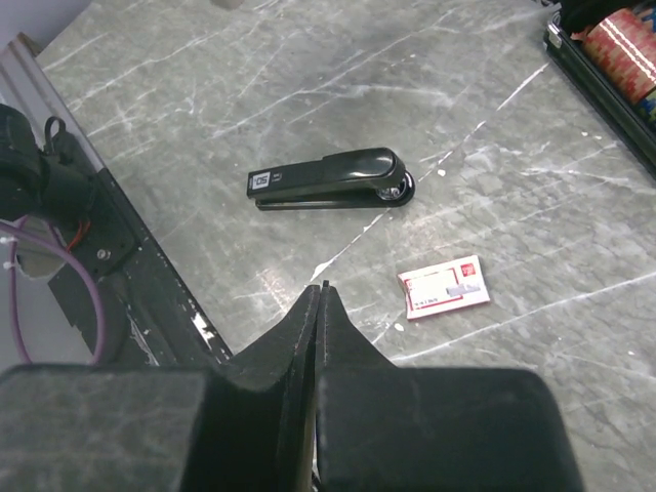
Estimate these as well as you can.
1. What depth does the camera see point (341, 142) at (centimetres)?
Around 39 centimetres.
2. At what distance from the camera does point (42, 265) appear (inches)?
Its depth is about 18 inches.
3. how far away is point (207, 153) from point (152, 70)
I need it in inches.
It comes to 6 inches.
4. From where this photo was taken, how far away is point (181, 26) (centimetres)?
About 49 centimetres from the camera.
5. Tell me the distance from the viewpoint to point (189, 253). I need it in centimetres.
Maybe 41 centimetres.
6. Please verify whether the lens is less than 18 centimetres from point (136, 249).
no
